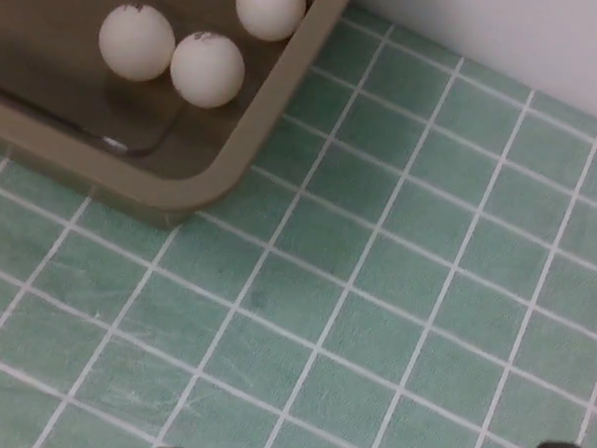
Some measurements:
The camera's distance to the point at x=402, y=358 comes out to 0.463 metres.
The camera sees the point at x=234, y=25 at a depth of 0.532 metres.
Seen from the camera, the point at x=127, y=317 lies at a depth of 0.452 metres.
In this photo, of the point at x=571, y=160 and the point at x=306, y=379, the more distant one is the point at x=571, y=160.
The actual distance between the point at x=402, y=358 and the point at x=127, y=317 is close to 0.142 metres.
